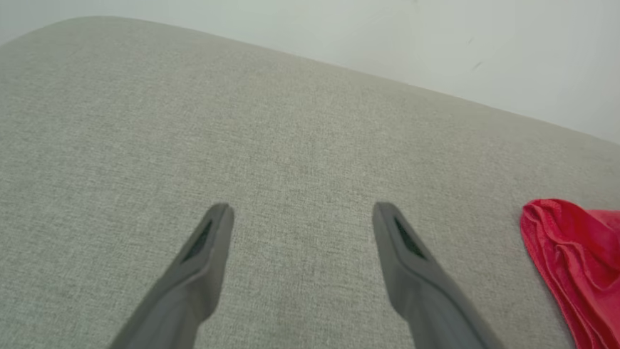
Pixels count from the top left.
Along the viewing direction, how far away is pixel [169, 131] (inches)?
9.4 in.

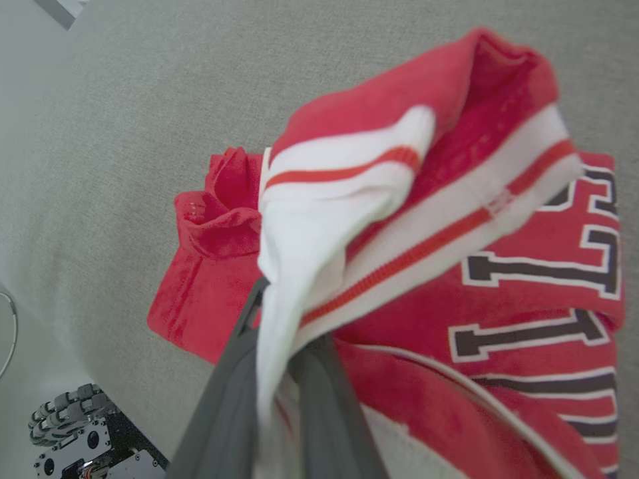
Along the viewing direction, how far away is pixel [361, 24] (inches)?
8.6 in.

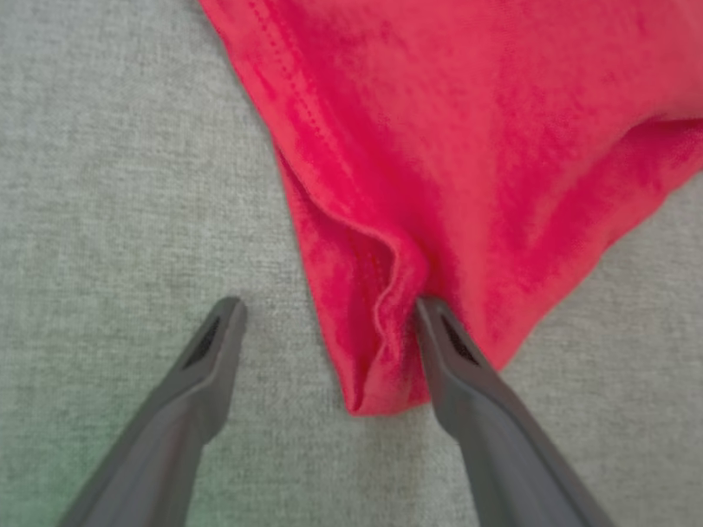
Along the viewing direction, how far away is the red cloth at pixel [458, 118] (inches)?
3.9 in.

